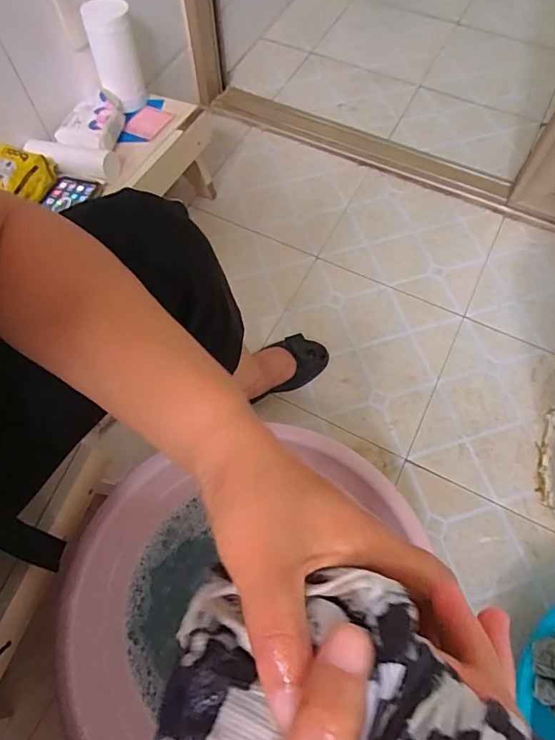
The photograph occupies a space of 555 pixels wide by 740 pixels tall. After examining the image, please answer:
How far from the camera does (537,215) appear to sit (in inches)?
36.56

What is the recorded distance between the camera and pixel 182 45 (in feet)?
2.98

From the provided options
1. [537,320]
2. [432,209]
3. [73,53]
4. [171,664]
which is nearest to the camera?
[171,664]

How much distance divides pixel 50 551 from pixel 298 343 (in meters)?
0.46

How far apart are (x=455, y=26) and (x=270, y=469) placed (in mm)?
1370

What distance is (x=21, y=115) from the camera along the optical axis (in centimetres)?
67.5

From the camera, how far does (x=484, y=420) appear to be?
78.7cm

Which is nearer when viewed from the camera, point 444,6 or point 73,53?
point 73,53

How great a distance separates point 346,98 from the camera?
3.559ft

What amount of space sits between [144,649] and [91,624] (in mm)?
99

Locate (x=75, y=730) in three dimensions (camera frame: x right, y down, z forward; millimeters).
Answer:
(-204, 363, 475)

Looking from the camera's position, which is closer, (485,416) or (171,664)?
(171,664)

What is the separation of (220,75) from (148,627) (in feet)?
3.59

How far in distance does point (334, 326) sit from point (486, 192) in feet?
1.49

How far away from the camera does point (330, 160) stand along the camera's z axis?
101.6 centimetres

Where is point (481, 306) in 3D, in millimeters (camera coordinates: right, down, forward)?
(383, -120, 872)

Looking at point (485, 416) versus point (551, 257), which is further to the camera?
point (551, 257)

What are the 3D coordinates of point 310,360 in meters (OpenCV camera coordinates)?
(0.054, -0.017, 0.771)

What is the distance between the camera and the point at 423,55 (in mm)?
1150

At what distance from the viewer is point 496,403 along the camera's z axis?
80.0 cm

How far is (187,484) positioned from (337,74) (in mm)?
1033

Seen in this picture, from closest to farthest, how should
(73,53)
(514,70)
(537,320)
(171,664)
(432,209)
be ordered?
(171,664), (73,53), (537,320), (432,209), (514,70)

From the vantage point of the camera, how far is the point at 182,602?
23.70 inches
